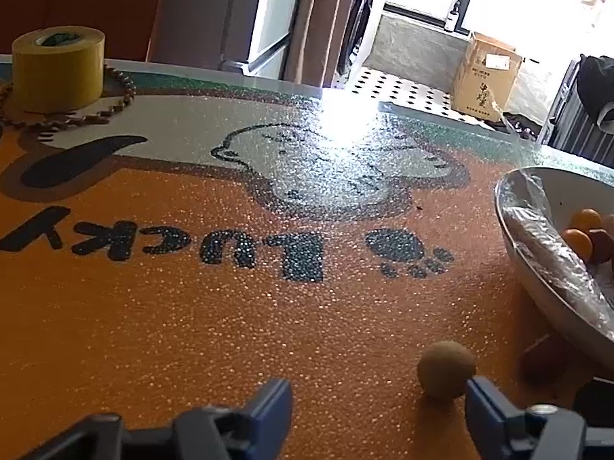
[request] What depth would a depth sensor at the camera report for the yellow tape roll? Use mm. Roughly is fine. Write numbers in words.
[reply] Two hundred ninety-three millimetres
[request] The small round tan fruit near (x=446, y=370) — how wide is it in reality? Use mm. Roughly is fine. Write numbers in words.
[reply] Twenty-five millimetres
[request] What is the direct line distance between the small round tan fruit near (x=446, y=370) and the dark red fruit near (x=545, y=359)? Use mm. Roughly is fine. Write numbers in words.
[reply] Fifty-five millimetres
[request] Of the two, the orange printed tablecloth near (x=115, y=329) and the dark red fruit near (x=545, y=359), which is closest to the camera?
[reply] The orange printed tablecloth
